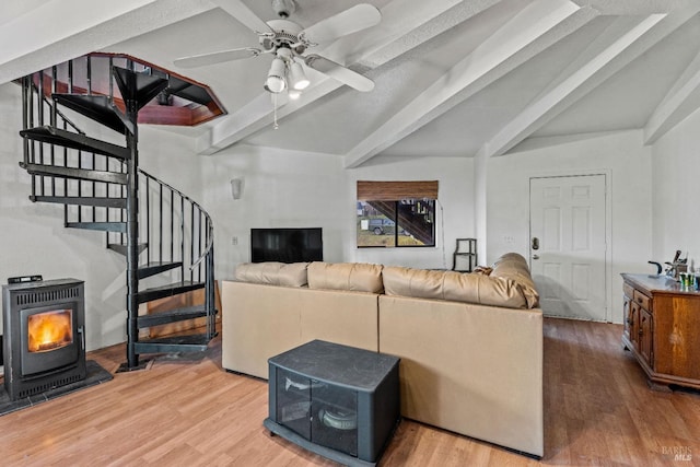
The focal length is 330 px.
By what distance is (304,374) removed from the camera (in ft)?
5.87

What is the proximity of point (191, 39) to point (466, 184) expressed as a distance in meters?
4.37

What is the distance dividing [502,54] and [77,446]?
393 cm

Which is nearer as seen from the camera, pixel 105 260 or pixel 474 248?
pixel 105 260

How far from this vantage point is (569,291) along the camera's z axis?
4.39 m

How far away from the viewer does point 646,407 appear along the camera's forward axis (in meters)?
2.27

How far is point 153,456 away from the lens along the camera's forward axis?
5.94 feet

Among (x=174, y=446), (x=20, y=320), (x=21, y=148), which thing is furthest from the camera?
(x=21, y=148)

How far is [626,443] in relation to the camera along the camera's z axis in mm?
1890

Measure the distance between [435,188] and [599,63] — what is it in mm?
2816

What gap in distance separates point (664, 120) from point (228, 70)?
4270mm

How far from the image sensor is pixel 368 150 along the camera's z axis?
4703 millimetres

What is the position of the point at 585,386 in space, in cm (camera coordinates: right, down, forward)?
(186, 121, 257)

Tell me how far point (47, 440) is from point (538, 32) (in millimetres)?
4180

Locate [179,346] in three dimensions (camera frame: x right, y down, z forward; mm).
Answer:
(-1536, 1018, 2938)

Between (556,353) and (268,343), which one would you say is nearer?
(268,343)

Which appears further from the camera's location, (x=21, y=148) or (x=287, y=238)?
(x=287, y=238)

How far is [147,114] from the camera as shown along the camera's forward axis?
12.3 ft

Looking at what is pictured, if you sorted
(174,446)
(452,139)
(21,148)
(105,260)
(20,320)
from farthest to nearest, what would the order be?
(452,139) > (105,260) > (21,148) > (20,320) > (174,446)

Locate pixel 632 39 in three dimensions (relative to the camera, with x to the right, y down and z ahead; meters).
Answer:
(2.11, -1.44, 2.43)

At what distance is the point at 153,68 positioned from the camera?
268 centimetres

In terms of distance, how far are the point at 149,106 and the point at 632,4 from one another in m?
4.40

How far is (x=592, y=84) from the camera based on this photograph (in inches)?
119
